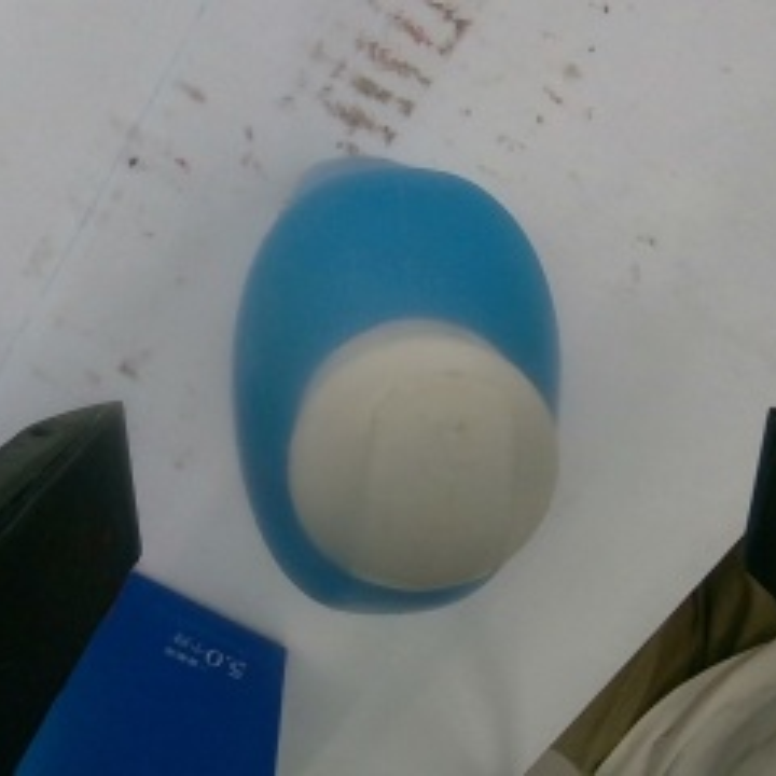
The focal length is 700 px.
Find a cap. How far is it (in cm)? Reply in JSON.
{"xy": [421, 463], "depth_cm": 7.4}
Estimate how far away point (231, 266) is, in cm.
26.2
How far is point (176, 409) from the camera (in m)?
0.277
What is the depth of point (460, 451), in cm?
7.3
